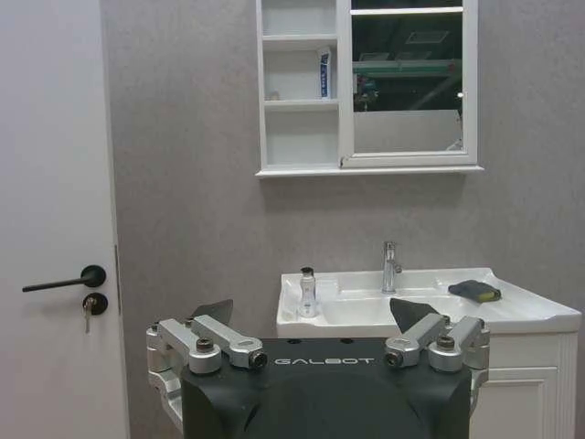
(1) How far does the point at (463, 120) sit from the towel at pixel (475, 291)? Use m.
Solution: around 0.55 m
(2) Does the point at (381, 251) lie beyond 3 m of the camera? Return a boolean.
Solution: false
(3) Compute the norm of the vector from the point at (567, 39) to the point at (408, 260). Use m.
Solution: around 0.93 m
